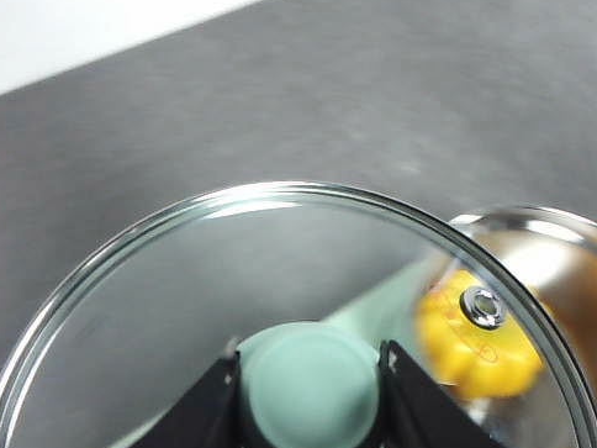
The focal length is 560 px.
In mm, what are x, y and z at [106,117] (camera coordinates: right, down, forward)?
(-180, -100, 535)

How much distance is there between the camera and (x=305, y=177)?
20.33 inches

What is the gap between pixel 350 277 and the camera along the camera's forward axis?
0.176 meters

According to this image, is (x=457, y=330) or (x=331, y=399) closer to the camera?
(x=331, y=399)

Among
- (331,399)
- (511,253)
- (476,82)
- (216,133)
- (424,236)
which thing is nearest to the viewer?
(331,399)

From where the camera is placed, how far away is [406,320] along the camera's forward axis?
0.169m

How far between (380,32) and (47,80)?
353 millimetres

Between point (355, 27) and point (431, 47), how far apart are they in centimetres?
8.7

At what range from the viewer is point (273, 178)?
51.3cm

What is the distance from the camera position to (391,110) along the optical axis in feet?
1.868

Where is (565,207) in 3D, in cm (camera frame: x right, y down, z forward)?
(25.1, -1.5, 52.3)

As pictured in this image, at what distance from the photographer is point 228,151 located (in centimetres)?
52.6

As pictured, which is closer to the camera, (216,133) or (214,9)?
(216,133)

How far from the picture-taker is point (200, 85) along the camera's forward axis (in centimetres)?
56.8

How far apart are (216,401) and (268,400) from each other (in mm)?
12

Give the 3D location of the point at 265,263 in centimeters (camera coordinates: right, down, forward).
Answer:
(-1.0, 1.2, 17.3)

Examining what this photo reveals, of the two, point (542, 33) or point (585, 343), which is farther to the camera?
point (542, 33)

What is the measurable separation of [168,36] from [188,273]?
0.496 m

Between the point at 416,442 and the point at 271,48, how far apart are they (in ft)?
1.857

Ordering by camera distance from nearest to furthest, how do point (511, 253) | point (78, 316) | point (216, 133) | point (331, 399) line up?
point (331, 399)
point (78, 316)
point (511, 253)
point (216, 133)

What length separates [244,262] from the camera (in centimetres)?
17.2

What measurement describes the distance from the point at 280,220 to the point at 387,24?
1.735 ft

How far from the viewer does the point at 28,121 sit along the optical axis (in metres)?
0.524
